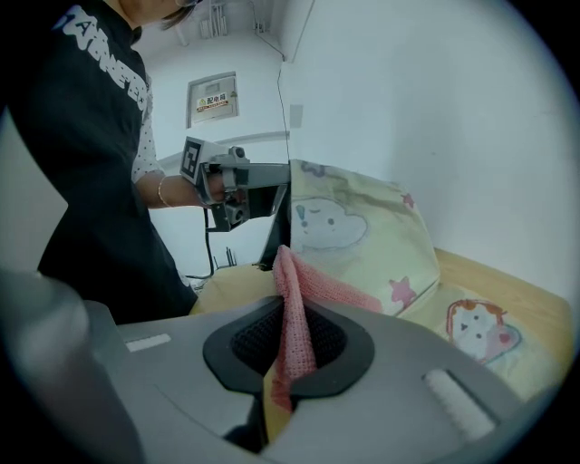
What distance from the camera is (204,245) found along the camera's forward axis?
3.603 ft

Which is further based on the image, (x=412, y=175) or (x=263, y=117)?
(x=263, y=117)

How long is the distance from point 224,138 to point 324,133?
2.460 ft

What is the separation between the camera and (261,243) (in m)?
1.154

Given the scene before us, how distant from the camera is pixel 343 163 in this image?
60.4 cm

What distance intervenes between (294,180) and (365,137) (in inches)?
19.19

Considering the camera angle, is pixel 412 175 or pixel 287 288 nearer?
pixel 287 288

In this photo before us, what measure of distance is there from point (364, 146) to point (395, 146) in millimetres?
141

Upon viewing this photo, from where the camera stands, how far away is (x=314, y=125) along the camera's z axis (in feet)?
2.461

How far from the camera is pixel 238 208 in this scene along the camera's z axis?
21.0cm

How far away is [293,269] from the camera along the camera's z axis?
0.112m

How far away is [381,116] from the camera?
1.089ft

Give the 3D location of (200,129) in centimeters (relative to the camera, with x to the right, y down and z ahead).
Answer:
(-71.3, -78.5, 82.9)

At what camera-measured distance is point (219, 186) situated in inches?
7.28

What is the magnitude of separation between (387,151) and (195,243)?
142.5 centimetres

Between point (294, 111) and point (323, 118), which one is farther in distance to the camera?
point (294, 111)

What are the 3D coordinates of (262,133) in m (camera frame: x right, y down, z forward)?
(-0.221, -0.733, 0.930)

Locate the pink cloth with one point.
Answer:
[293,308]
